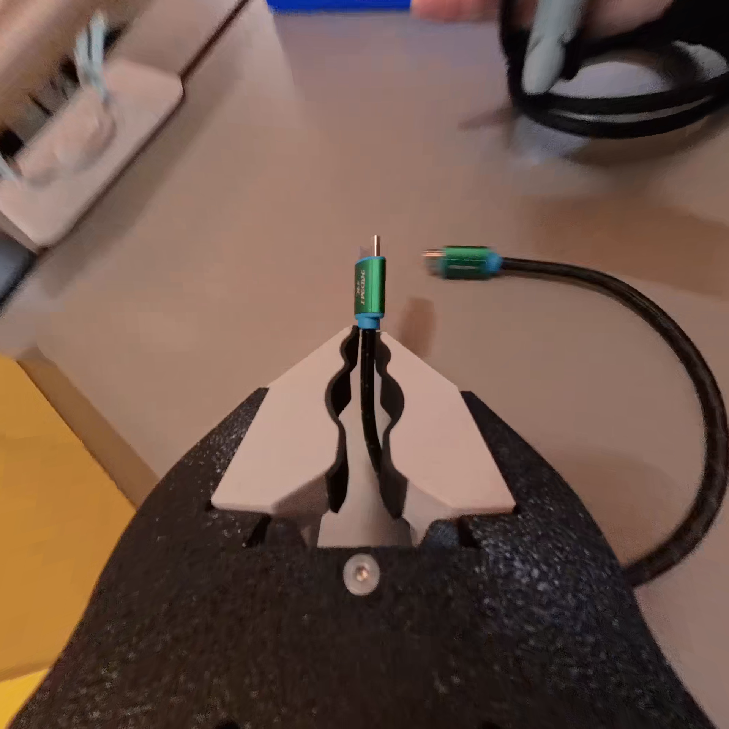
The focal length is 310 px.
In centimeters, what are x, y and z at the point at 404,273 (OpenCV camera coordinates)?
(2.7, -6.0, 20.4)

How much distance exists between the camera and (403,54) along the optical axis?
0.265 metres

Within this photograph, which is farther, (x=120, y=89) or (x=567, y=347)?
(x=120, y=89)

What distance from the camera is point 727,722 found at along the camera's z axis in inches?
4.52

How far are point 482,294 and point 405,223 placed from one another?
7.6 cm

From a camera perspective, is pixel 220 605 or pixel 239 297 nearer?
pixel 220 605

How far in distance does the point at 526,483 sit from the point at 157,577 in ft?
0.245

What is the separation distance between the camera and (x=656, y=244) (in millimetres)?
170

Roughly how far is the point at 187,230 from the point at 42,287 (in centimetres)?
16.1

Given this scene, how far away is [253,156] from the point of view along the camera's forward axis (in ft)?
0.898

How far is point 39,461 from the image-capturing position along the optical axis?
0.181 m

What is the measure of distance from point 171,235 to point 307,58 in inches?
8.49

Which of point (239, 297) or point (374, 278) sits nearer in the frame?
point (374, 278)

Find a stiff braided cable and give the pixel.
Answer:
[368, 394]

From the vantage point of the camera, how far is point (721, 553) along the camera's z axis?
5.05 inches

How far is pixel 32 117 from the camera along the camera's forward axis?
0.361 metres

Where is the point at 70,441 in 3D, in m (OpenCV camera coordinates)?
(-0.210, 0.055, 0.219)

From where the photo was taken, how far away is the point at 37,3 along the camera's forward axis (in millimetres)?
204
